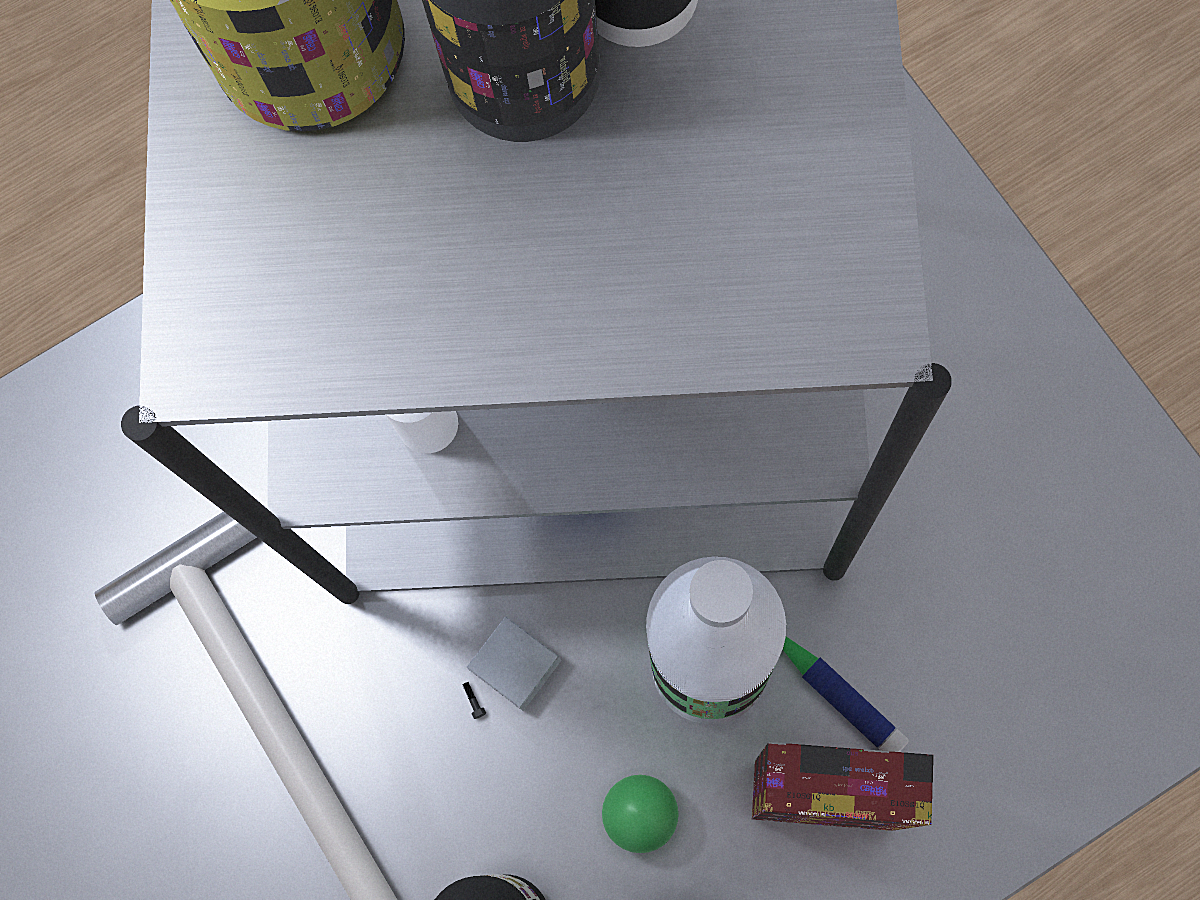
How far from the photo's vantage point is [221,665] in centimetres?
105.3

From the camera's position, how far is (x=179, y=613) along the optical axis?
1087 millimetres

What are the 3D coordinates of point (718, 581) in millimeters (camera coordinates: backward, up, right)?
(-771, -62, 56)

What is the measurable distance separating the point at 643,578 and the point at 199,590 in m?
0.29

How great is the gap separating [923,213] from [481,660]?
1.426ft

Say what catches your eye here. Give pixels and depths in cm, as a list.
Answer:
- block (514, 663): 104.5 cm
- bottle (714, 638): 81.8 cm

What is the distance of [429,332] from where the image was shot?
669 millimetres

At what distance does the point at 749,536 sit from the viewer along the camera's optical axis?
1.07 meters

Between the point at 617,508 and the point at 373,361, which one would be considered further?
the point at 617,508

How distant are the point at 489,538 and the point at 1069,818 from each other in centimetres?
41.3

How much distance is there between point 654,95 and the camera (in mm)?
690

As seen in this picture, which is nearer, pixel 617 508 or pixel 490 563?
pixel 617 508

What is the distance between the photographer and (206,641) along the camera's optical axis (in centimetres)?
105.8

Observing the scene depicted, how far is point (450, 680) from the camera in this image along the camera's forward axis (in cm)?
106.7

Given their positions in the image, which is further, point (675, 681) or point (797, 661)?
point (797, 661)

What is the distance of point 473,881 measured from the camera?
35.15 inches

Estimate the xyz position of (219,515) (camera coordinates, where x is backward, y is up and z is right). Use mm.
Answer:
(-1080, -44, -253)

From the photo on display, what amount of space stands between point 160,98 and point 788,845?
606mm
